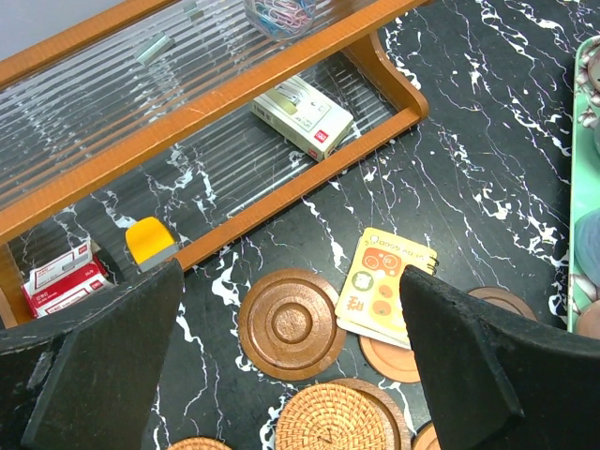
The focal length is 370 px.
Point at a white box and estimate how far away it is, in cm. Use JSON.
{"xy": [309, 119], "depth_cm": 40.4}
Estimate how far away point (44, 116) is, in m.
0.278
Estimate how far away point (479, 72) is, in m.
0.471
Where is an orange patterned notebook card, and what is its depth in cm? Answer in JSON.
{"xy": [369, 307], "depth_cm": 35.8}
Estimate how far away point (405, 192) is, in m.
0.420
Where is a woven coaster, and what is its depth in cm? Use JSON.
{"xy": [328, 416], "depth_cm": 33.1}
